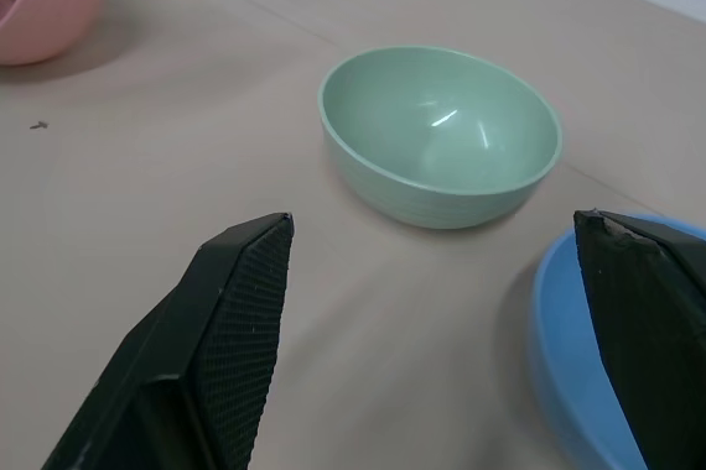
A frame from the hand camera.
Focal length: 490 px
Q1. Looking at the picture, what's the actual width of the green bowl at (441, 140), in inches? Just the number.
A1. 4.7

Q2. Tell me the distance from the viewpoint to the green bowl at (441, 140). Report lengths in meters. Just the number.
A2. 0.309

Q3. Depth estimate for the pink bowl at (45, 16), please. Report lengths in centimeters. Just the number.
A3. 28.1

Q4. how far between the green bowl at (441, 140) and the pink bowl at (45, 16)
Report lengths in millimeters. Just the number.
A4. 246

